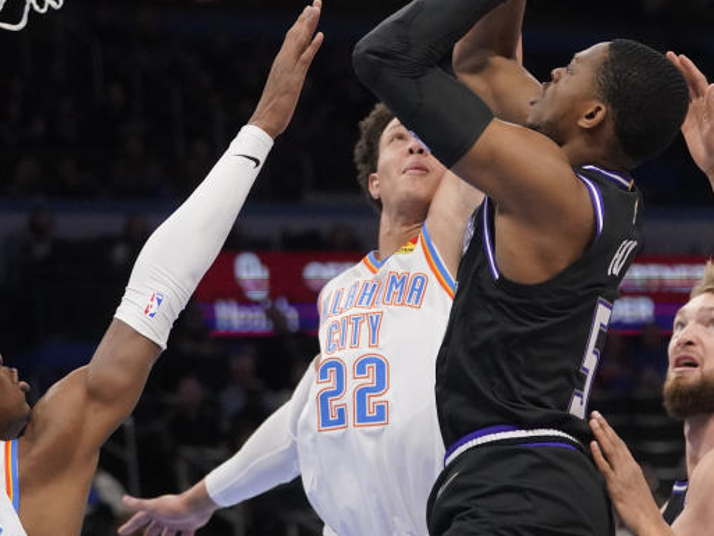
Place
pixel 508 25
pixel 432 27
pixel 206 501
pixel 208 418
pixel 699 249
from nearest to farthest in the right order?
pixel 432 27, pixel 508 25, pixel 206 501, pixel 208 418, pixel 699 249

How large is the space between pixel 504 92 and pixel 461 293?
27.4 inches

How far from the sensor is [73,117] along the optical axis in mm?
17017

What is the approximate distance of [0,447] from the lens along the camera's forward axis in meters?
3.85

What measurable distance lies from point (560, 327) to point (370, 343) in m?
1.07

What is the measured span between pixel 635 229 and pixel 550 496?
618 mm

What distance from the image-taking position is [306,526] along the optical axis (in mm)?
12262

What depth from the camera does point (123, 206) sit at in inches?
620

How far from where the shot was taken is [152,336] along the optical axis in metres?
3.86

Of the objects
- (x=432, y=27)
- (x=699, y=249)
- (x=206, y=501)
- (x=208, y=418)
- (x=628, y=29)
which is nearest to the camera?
(x=432, y=27)

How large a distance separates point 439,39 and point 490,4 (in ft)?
0.50

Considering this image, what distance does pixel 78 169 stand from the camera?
640 inches

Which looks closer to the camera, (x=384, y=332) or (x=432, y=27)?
(x=432, y=27)

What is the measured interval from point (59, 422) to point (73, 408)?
0.04m

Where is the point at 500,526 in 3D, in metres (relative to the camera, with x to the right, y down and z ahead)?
(0.30, 0.53, 3.62)

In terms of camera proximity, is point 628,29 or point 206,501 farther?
point 628,29

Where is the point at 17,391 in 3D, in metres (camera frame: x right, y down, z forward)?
(-0.76, 0.28, 3.99)

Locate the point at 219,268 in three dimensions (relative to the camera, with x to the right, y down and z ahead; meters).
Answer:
(-1.18, 0.00, 15.11)

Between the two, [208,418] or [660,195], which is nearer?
[208,418]

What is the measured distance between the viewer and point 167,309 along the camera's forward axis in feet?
12.8

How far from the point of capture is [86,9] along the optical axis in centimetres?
1867

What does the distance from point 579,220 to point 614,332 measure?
12.8 m

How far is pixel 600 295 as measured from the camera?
3.78m
